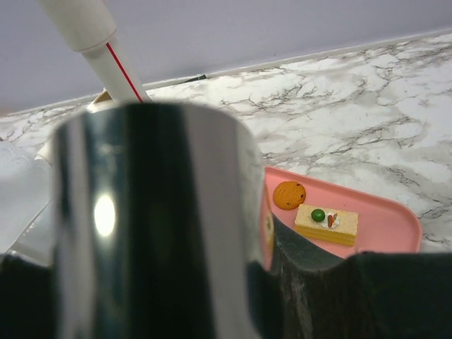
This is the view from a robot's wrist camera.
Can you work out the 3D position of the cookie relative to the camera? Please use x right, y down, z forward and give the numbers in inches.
(3.2, 1.2, 14.3)

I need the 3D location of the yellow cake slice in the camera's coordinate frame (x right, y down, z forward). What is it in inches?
(4.6, 2.4, 11.6)

